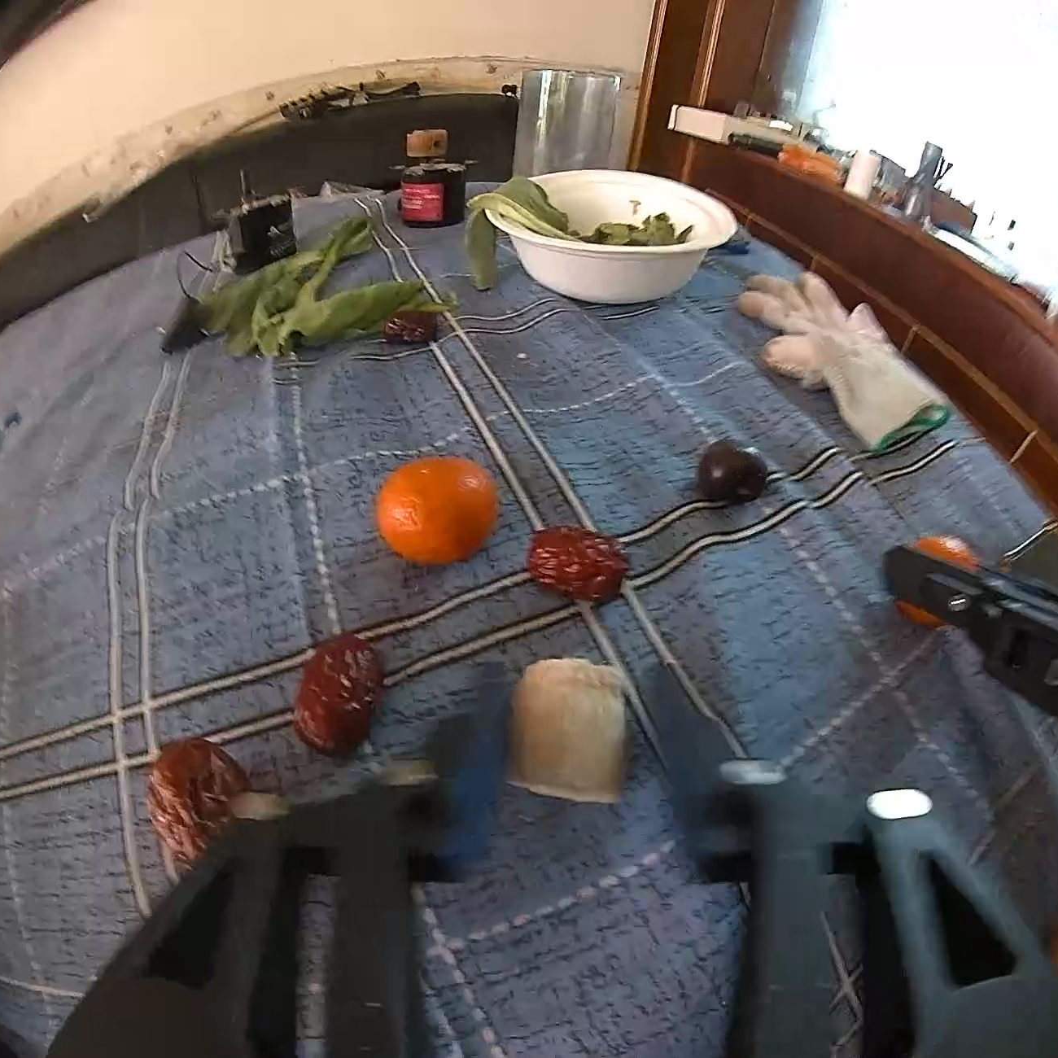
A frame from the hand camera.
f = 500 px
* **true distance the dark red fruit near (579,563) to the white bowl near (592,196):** 291 millimeters
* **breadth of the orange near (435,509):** 35 millimeters
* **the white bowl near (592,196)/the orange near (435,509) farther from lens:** the white bowl
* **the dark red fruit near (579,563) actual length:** 28 millimeters
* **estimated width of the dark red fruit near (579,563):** 20 millimeters
